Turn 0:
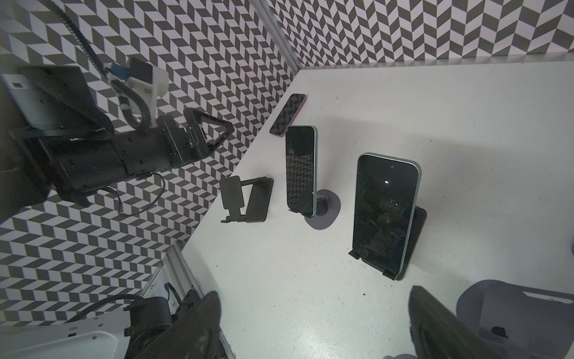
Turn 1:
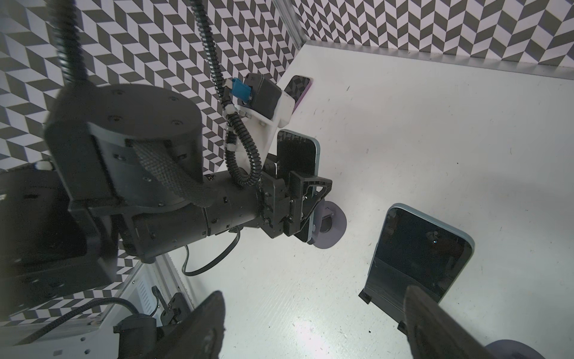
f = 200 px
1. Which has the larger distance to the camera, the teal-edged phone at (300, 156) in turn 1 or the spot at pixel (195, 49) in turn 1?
Comparing the teal-edged phone at (300, 156) in turn 1 with the spot at pixel (195, 49) in turn 1, the object at greater depth is the spot at pixel (195, 49) in turn 1.
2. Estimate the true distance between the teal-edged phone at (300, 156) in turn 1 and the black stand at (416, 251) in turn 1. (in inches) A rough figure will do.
The distance of the teal-edged phone at (300, 156) in turn 1 from the black stand at (416, 251) in turn 1 is about 6 in.
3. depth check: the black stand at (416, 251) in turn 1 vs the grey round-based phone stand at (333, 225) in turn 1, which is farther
As for the black stand at (416, 251) in turn 1 and the grey round-based phone stand at (333, 225) in turn 1, the farther away is the grey round-based phone stand.
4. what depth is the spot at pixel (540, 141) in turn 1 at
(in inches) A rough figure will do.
The spot at pixel (540, 141) in turn 1 is at a depth of 11 in.
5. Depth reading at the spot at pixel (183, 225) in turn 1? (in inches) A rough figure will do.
Along the camera's viewing axis, the spot at pixel (183, 225) in turn 1 is 6 in out.
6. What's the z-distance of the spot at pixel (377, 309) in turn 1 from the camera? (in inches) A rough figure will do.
The camera's distance to the spot at pixel (377, 309) in turn 1 comes out to 12 in.
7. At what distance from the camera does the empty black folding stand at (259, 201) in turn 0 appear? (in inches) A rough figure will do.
The empty black folding stand at (259, 201) in turn 0 is at a depth of 21 in.
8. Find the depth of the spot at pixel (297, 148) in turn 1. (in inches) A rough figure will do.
Seen from the camera, the spot at pixel (297, 148) in turn 1 lies at a depth of 9 in.
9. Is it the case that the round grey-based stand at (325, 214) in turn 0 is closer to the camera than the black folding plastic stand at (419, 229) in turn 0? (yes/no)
no
